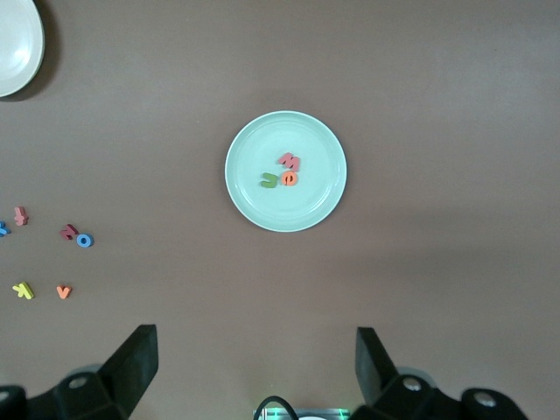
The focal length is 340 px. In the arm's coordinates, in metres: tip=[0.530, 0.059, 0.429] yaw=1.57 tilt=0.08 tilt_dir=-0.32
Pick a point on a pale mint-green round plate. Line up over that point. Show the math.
Pale mint-green round plate: at (283, 207)
Going straight down, the gripper lands at: (279, 197)
Offset right in the picture ~ 0.006 m
Offset up in the picture ~ -0.018 m
Picture right, in the arm's axes = (cos(yaw), sin(yaw)) = (cos(1.57), sin(1.57)) = (0.001, 1.000)
Picture up, in the arm's axes = (-sin(yaw), cos(yaw)) = (-1.000, 0.001)
Move = offset right * picture right + offset up * picture up = 0.006 * (0.001, 1.000) + (-0.018) * (-1.000, 0.001) = (0.018, 0.006) m
New position = tip + move = (0.530, 0.059) + (0.018, 0.006) = (0.548, 0.065) m
Distance to move = sqrt(0.018**2 + 0.006**2) = 0.019 m
Lined up before the move (within 0.02 m)? 0.019 < 0.02, so yes
